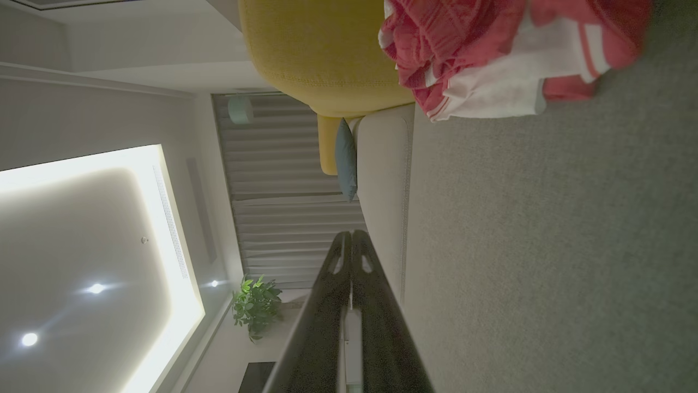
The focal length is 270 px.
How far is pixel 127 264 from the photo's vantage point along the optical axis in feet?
8.331

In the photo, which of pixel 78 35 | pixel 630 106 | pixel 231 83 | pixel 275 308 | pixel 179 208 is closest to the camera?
pixel 630 106

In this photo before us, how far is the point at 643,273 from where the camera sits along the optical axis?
103mm

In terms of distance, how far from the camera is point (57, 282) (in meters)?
1.848

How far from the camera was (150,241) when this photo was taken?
2854mm

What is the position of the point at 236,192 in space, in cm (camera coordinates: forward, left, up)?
(393.7, 165.4, 37.2)

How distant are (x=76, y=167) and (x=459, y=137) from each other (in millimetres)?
2828

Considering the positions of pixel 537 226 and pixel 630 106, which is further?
pixel 537 226

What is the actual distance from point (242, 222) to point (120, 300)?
1.847m

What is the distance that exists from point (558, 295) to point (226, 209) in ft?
14.021

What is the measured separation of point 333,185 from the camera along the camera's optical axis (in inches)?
155.19

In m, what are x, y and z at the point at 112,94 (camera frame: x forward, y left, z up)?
(2.246, 2.064, 1.074)

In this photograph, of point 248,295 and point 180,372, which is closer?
point 180,372

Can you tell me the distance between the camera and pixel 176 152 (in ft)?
10.477

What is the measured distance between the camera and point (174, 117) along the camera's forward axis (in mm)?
3158

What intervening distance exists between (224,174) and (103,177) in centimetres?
160.0

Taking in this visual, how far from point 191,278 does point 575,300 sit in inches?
155.20

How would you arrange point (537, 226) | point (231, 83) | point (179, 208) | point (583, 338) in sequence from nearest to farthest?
point (583, 338)
point (537, 226)
point (231, 83)
point (179, 208)

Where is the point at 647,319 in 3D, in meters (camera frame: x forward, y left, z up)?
(0.102, -0.121, -0.041)

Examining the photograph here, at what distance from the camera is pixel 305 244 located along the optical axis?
4237 millimetres

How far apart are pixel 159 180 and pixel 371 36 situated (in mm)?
3236

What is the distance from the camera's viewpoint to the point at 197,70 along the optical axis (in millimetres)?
1891

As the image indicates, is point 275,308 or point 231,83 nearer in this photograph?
point 231,83
